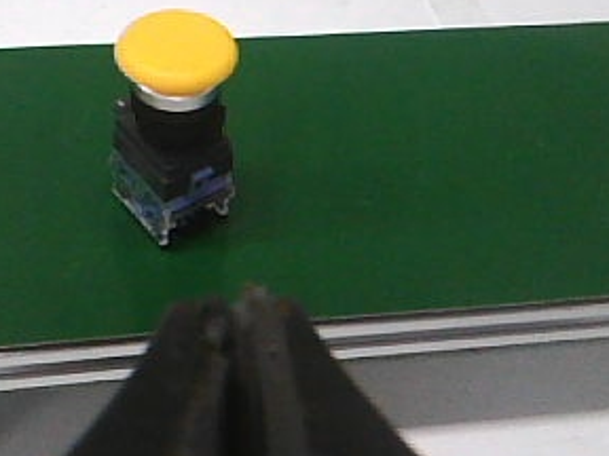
To pick up the yellow button at (178, 51), how wide is it across? In millimetres, please. Reply in plain English. A grasp on the yellow button at (178, 51) requires a jaw opening of about 38 millimeters.
What's the range from the camera to the yellow button at (178, 51)? In millimetres, please. Reply in plain English. The z-distance from the camera to the yellow button at (178, 51) is 324 millimeters.
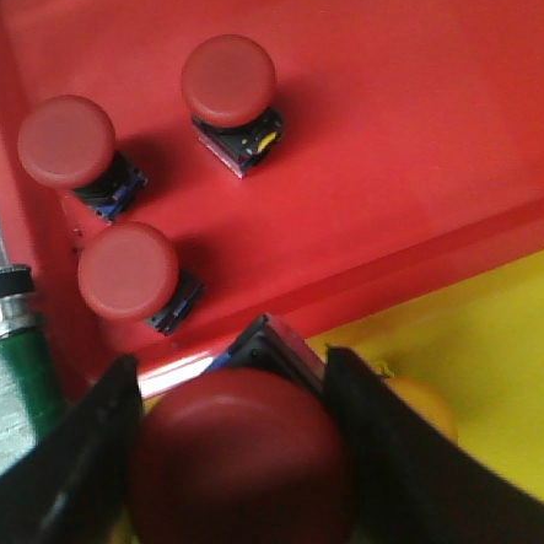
To pick up the red cap at (227, 71), how wide is it across? In millimetres, please. Reply in plain English. A grasp on the red cap at (227, 71) requires a jaw opening of about 37 millimeters.
What's the range from the camera to the red tray at (451, 86)? In millimetres, please. Reply in plain English. The z-distance from the camera to the red tray at (451, 86) is 313 millimeters.
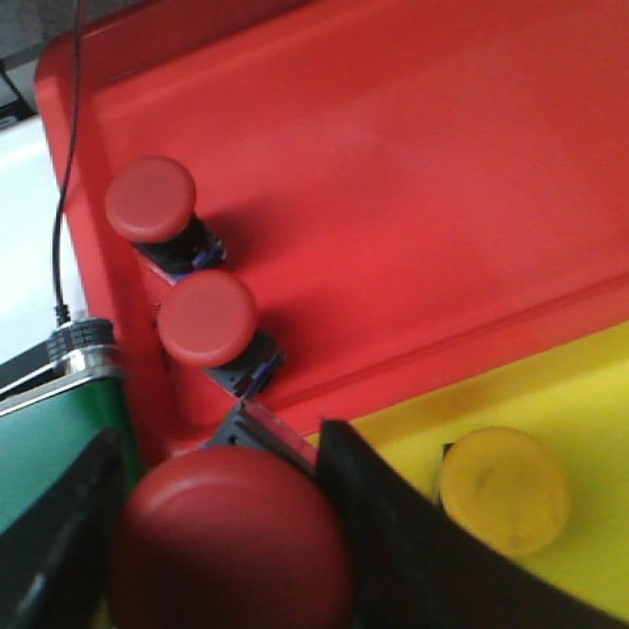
What's the range from the camera to the yellow button at (503, 481)? In millimetres, please. Reply in plain English. The z-distance from the camera to the yellow button at (503, 481) is 200 millimeters.
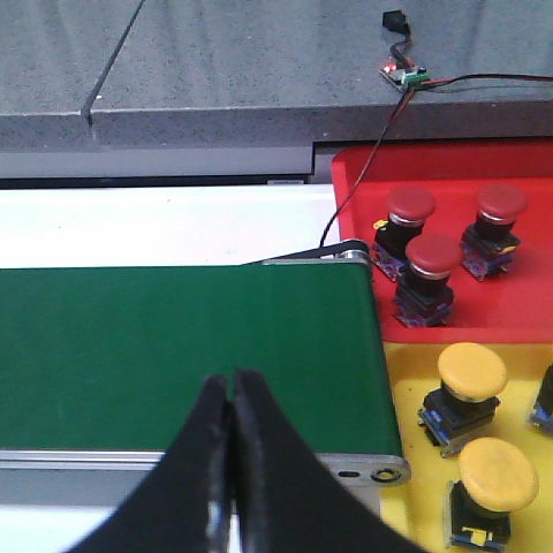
What's the range from the camera to the yellow button at (498, 475)? In millimetres, please. Reply in plain English. The z-distance from the camera to the yellow button at (498, 475) is 284 millimeters.
